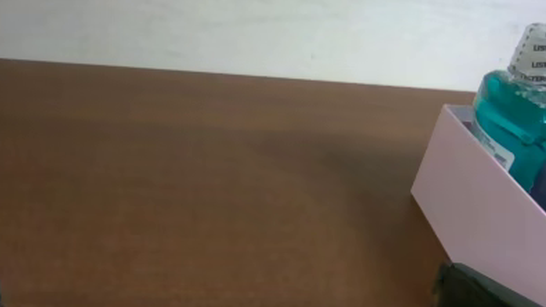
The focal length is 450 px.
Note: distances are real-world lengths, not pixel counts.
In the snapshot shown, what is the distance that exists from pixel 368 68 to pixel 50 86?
0.428 metres

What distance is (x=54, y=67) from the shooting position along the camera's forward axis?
57.8 centimetres

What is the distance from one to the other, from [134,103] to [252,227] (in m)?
0.243

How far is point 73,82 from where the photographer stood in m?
0.544

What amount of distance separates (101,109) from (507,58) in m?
0.554

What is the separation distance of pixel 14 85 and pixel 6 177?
19.9 centimetres

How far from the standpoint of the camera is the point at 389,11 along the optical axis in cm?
60.5

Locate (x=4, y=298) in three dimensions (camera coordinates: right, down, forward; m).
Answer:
(-0.172, 0.093, 0.274)

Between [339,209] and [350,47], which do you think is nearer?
[339,209]

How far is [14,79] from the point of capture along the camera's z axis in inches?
20.89

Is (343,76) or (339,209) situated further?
(343,76)

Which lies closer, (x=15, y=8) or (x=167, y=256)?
(x=167, y=256)

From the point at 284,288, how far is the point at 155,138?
0.219 meters

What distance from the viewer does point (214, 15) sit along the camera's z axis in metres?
0.587

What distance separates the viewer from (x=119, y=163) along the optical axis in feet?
1.351

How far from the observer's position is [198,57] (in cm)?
61.6

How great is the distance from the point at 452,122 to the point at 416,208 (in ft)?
0.283

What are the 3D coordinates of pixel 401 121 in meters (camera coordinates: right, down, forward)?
(0.155, -0.040, 0.568)

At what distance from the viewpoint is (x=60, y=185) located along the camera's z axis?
1.222 feet

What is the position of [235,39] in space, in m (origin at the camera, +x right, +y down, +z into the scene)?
(-0.052, -0.156, 0.607)

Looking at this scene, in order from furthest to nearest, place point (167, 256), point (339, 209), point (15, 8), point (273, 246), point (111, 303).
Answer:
point (15, 8) → point (339, 209) → point (273, 246) → point (167, 256) → point (111, 303)

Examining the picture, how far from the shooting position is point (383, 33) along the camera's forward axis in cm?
62.2

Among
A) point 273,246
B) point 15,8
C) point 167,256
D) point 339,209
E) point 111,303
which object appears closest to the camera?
point 111,303
